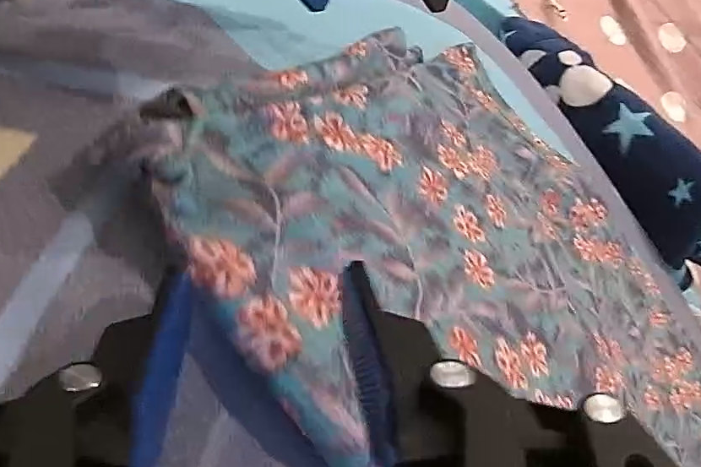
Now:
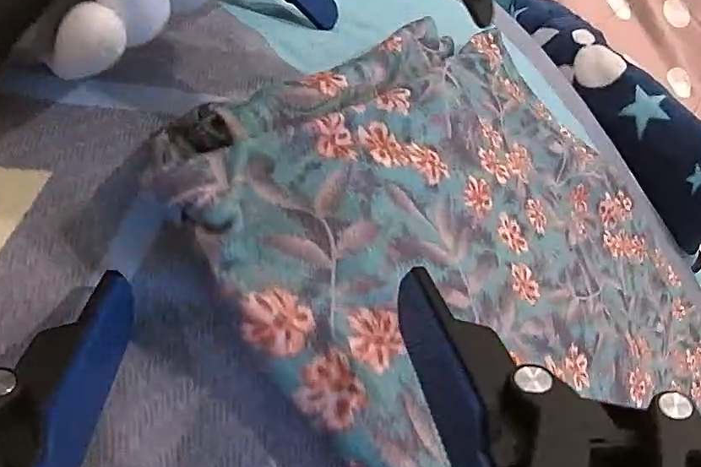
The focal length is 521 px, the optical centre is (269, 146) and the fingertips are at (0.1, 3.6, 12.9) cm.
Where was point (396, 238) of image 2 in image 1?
[342, 213]
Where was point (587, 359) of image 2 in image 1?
[546, 348]
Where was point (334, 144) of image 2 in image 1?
[289, 129]
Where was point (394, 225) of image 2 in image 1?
[342, 202]
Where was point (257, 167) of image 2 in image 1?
[213, 139]
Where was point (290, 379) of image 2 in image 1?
[227, 317]
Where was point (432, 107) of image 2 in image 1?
[390, 105]
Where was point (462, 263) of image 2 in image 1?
[411, 242]
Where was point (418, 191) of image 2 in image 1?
[370, 175]
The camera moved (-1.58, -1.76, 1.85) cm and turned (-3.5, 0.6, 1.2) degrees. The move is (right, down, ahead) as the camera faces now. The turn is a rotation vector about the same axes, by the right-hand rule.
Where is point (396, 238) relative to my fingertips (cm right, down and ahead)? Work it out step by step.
Match in image 1: (342, 213)
Lens distortion: small
With the camera's turn undone = (342, 213) rotated by (3.5, -0.6, -1.2) degrees = (337, 179)
Parallax in x = 337 - 396 = -59 px
Pixels from centre = 337 - 269 = 68 px
Depth = (focal length * move right - pixels from centre * move ahead) / parallax = (521 * (-1.58) - 68 * 1.85) / (-59) = (-823.18 - 125.8) / (-59) = -948.98 / (-59) = 16.1 cm
Right of the camera = (x - centre x) * depth / focal length = (396 - 269) * 16.1 / 521 = 3.9 cm
Down from the camera = (y - centre y) * depth / focal length = (238 - 146) * 16.1 / 521 = 2.8 cm
Offset = (right, down, depth) - fingertips = (3.9, 2.8, 16.1) - (0.1, 3.6, 12.9) = (3.8, -0.8, 3.2) cm
If I closed now, would that point be between the fingertips? no
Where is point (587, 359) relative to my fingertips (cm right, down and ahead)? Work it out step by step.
Match in image 1: (546, 348)
Lens distortion: too large to triangulate
Estimated depth ≈ 17.9 cm
Right of the camera ≈ 13.6 cm
Down from the camera ≈ 9.1 cm
Offset = (right, down, depth) - fingertips = (13.6, 9.1, 17.9) - (0.1, 3.6, 12.9) = (13.5, 5.5, 5.0) cm
If I closed now, would that point be between the fingertips? no
